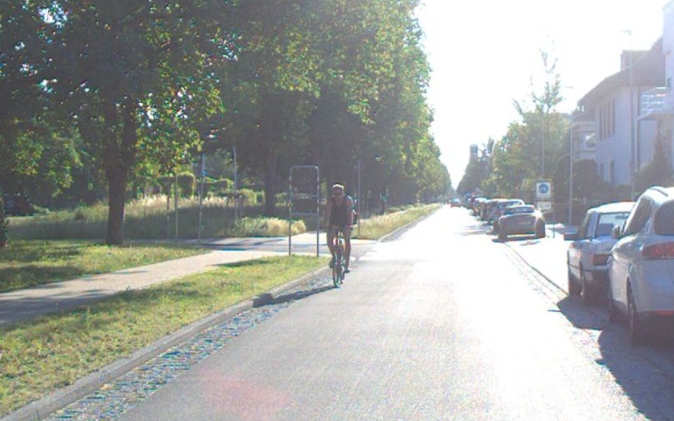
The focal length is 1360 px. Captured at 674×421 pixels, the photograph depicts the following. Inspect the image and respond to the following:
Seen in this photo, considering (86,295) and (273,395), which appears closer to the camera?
(273,395)

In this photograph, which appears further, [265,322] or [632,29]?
[632,29]

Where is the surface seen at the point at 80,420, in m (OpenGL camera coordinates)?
(-1.78, -1.39, -9.52)

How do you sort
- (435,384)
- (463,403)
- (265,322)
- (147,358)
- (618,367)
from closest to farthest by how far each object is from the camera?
(463,403), (435,384), (618,367), (147,358), (265,322)

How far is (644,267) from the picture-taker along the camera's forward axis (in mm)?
13699

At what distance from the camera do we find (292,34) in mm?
32556

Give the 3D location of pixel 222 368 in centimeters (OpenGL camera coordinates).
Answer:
(-102, -134, -1219)

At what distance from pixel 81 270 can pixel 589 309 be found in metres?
10.5

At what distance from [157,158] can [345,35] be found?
6034mm

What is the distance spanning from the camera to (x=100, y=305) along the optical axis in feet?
57.1

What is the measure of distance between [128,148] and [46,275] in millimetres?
12474

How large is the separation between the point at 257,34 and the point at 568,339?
757 inches

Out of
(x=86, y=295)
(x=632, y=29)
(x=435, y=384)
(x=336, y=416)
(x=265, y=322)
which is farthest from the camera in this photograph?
(x=632, y=29)

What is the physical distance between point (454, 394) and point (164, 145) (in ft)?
86.7

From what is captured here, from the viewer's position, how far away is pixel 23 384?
10.9m

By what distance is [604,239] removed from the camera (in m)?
19.0

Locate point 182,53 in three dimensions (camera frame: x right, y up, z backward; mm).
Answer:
(-3883, 3753, -34279)

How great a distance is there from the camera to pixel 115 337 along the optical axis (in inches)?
554

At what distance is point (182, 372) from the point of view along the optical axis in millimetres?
11933

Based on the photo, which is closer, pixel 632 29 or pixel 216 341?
pixel 216 341

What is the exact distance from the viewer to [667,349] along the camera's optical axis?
1321 centimetres

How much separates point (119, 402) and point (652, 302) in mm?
5730

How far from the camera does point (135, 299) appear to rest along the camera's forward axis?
1836 centimetres
